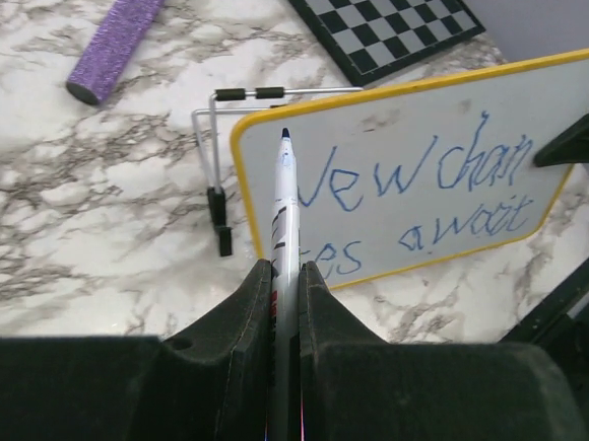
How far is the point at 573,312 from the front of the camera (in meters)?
0.536

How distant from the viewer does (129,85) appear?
1.445 ft

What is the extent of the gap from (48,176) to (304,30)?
377mm

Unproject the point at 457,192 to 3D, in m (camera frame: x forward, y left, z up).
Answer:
(0.343, -0.143, 0.025)

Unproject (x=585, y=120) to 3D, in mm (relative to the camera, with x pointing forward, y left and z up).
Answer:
(311, -235, 81)

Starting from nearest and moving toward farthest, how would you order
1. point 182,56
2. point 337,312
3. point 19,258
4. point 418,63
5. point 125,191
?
point 337,312
point 19,258
point 125,191
point 182,56
point 418,63

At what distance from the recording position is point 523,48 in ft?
2.297

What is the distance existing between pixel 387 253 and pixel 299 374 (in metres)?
0.288

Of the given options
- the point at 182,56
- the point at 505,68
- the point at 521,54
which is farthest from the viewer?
the point at 521,54

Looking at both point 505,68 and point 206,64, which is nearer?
point 505,68

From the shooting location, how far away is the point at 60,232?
36.7 centimetres

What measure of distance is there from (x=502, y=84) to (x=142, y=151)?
33.9 centimetres

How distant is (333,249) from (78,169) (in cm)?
26.0

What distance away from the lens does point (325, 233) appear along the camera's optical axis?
336 millimetres

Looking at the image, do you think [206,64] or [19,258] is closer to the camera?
[19,258]

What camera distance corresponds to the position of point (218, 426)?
62 mm

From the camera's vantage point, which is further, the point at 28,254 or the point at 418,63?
the point at 418,63

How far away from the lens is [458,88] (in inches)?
10.56

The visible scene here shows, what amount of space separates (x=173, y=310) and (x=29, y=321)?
11.5 cm

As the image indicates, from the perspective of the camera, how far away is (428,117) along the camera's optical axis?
27.9 cm

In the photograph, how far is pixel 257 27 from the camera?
52.9cm

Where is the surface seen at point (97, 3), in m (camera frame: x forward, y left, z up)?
(0.464, 0.229, 0.253)

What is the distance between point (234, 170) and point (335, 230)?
0.529ft
